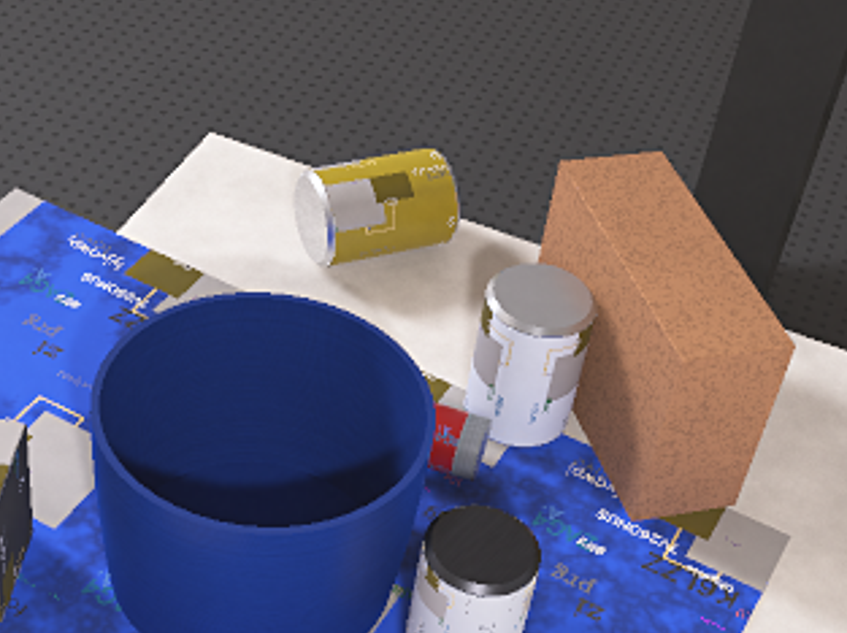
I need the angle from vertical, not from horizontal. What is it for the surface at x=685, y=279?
90°
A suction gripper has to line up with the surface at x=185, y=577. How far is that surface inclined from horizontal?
87°
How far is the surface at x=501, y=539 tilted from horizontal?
0°
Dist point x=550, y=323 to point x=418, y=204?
8.2 inches
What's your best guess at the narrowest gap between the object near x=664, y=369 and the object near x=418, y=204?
3.3 inches
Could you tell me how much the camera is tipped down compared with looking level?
40°
